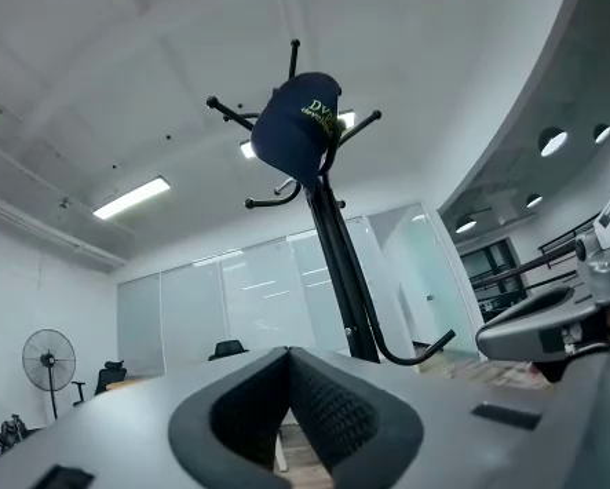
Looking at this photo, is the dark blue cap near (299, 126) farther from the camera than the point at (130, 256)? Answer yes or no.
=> No
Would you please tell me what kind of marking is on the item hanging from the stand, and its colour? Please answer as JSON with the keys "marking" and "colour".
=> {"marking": "lettering", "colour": "yellow-green"}
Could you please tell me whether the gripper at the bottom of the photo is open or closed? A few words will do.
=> Closed at the tips
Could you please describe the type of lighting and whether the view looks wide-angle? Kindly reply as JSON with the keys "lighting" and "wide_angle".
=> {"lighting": "indoor ceiling lights", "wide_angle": true}
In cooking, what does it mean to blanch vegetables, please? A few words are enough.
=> Boil briefly, then cool quickly
